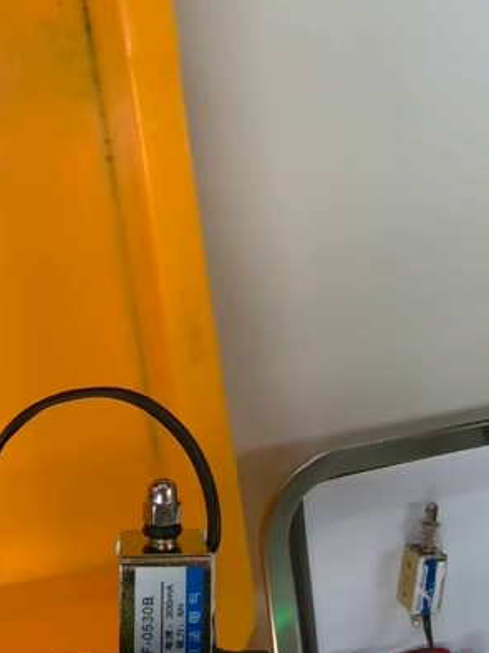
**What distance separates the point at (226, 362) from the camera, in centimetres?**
approximately 28.6 centimetres

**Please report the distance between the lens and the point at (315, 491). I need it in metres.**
approximately 0.303 metres

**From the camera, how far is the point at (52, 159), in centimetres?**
approximately 25.4 centimetres

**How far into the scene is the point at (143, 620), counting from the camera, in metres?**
approximately 0.094 metres

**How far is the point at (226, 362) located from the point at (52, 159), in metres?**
approximately 0.111 metres

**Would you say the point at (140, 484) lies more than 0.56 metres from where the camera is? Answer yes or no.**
no

